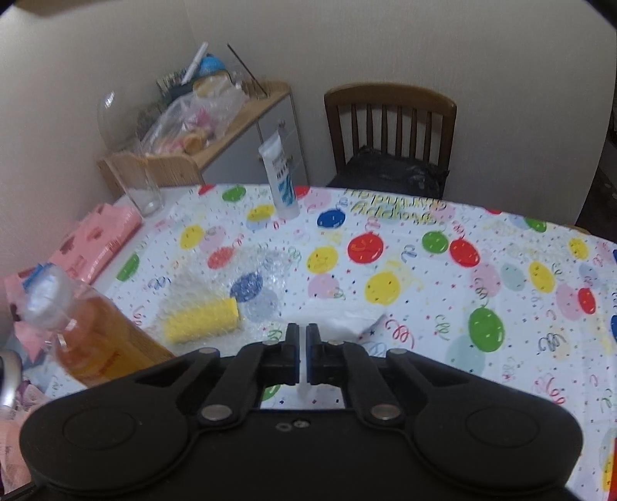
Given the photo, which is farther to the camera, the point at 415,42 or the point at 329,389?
the point at 415,42

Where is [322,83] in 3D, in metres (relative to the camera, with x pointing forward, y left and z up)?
(0.866, -0.069, 0.632)

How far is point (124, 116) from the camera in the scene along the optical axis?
1.845ft

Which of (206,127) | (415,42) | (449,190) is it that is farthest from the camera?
(449,190)

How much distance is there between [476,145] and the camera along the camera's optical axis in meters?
0.84

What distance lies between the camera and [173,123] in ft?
1.91

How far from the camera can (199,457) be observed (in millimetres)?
42

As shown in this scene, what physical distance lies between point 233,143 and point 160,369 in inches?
25.95

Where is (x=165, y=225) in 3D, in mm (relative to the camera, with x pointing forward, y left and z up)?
(462, 240, 66)

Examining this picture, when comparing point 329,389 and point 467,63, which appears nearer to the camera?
point 329,389

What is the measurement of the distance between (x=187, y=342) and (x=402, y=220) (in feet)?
1.02

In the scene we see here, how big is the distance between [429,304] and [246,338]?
196mm

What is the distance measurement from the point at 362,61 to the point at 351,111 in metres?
0.19

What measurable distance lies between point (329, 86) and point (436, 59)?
38.6 centimetres

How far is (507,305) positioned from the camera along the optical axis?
0.26m

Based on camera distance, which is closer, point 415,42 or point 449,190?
point 415,42

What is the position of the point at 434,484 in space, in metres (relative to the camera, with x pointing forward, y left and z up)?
(0.034, -0.023, -0.038)

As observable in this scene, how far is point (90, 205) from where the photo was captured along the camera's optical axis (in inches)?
23.87

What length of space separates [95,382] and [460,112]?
3.635 ft

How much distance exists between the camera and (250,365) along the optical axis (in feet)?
0.27

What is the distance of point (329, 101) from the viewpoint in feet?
2.86

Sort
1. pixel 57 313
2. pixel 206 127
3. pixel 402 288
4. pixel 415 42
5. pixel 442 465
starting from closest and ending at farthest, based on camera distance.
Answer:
pixel 442 465
pixel 57 313
pixel 402 288
pixel 206 127
pixel 415 42

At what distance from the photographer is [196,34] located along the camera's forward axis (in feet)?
2.58
